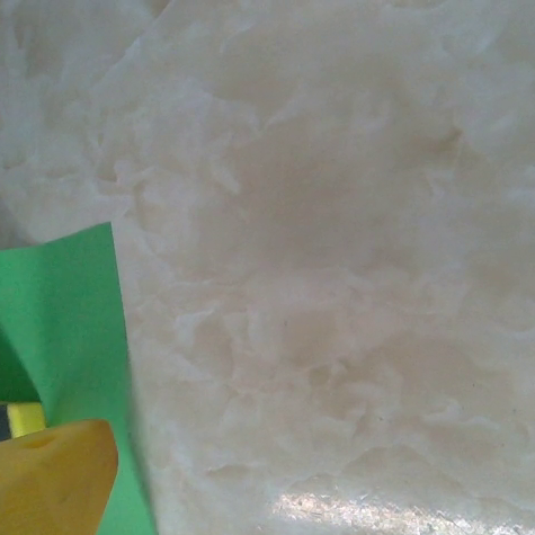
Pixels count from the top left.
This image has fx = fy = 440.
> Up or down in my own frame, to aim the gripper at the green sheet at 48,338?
Move the gripper down.
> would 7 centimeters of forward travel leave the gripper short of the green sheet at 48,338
Yes.
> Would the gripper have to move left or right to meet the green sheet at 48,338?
I'd say left.
